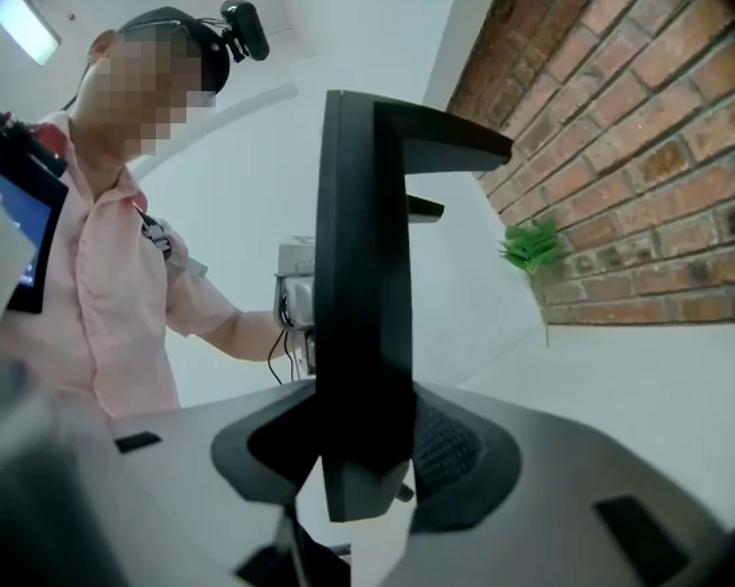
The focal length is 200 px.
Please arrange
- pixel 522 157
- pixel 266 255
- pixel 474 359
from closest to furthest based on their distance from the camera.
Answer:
pixel 522 157 < pixel 474 359 < pixel 266 255

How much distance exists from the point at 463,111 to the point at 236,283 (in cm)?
88.8

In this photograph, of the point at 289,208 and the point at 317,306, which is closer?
the point at 317,306

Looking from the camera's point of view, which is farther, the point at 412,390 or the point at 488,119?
the point at 488,119

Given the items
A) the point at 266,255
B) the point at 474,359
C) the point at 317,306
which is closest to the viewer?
the point at 317,306

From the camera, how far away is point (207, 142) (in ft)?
2.238

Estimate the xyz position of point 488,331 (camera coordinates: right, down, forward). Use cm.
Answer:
(32.4, 10.6, 49.4)

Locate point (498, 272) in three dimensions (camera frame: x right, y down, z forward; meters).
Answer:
(0.363, -0.053, 0.503)

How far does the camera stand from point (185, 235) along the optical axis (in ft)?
2.061

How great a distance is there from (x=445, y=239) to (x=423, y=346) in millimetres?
298

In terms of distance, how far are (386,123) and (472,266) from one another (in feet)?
1.642

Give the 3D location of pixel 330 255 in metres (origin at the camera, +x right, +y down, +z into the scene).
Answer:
(-0.016, -0.017, 0.087)

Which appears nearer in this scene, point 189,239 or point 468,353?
point 468,353

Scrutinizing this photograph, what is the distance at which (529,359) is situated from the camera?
0.440m

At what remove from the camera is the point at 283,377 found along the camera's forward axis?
0.573 meters

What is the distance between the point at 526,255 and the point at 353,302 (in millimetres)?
470

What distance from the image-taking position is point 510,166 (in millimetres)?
388

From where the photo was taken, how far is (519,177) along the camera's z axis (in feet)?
1.243

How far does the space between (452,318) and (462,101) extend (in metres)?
0.613

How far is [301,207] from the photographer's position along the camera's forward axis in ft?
2.113

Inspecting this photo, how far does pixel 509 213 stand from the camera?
466 mm

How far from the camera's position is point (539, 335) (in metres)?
0.471

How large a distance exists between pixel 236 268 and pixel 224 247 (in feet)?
0.344
